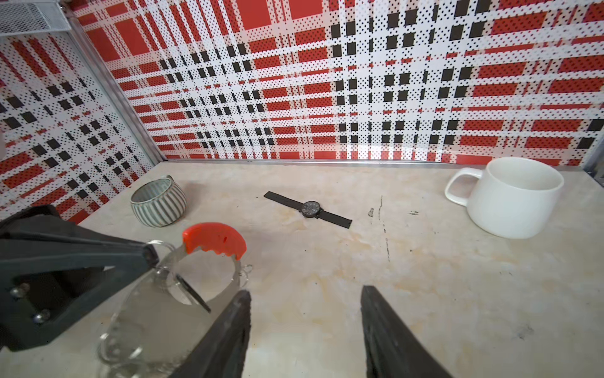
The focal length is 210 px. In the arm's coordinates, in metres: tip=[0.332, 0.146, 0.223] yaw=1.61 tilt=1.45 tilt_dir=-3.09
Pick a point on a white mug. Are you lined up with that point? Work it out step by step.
White mug: pixel (510, 202)
Spot straight below the gripper: below the picture
Offset right in the picture ≈ 0.268 m
Offset up in the picture ≈ 0.174 m
Picture right, in the arm's axes = (cos(yaw), sin(yaw)) = (cos(1.61), sin(1.61)) = (-0.039, 0.999)
Picture up, in the arm's axes = (-sin(yaw), cos(yaw)) = (-0.999, -0.039)
Move = offset right * picture right + offset up * picture up = 0.268 * (-0.039, 0.999) + 0.174 * (-0.999, -0.039) = (-0.184, 0.261) m
New position = tip + move = (0.332, 0.146) + (-0.184, 0.261) = (0.148, 0.407) m
Distance to move = sqrt((-0.184)^2 + 0.261^2) = 0.319 m
Lined up (within 0.02 m)? 0.319 >= 0.02, so no
